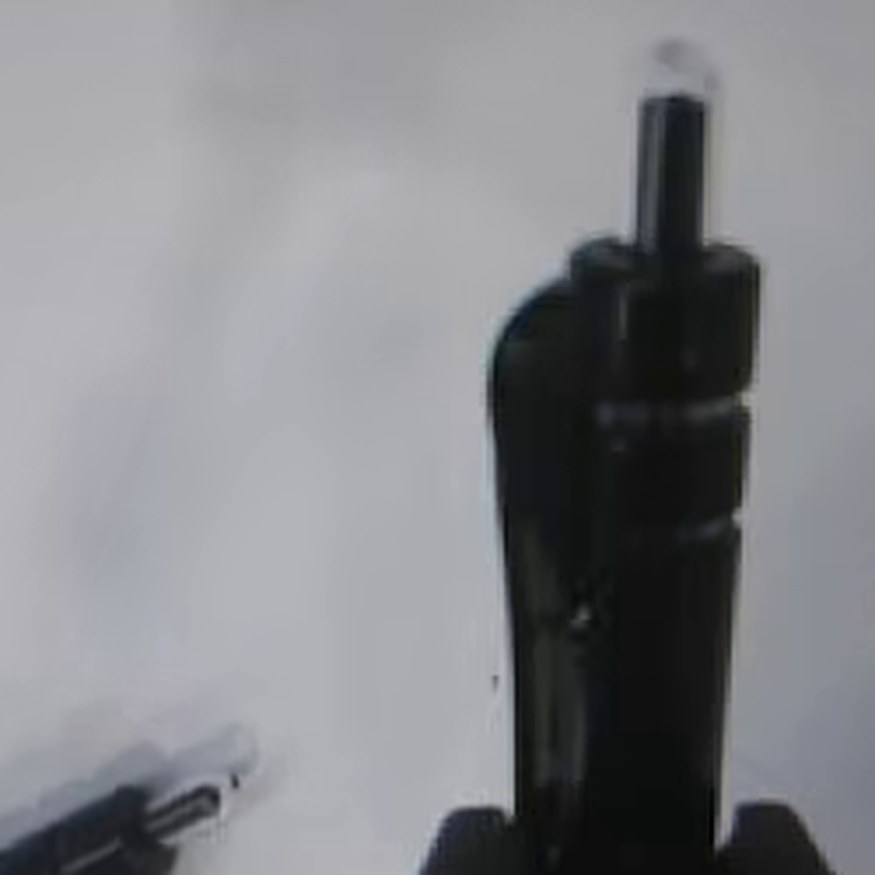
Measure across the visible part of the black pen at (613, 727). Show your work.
Actual size: about 1.3 cm
Endpoints: (513, 720), (723, 735)
Apparent size = sqrt((723 - 513)^2 + (735 - 720)^2) = 211 px
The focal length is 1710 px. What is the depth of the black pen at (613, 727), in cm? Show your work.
Distance from the camera = focal length * actual size / apparent size = 1710 * 1.3 / 211 = 10.5 cm
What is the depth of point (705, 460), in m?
0.10
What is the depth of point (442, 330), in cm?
19.3
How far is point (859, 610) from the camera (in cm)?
19.4
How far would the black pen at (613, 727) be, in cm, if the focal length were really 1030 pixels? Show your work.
Distance from the camera = focal length * actual size / apparent size = 1030 * 1.3 / 211 = 6.3 cm
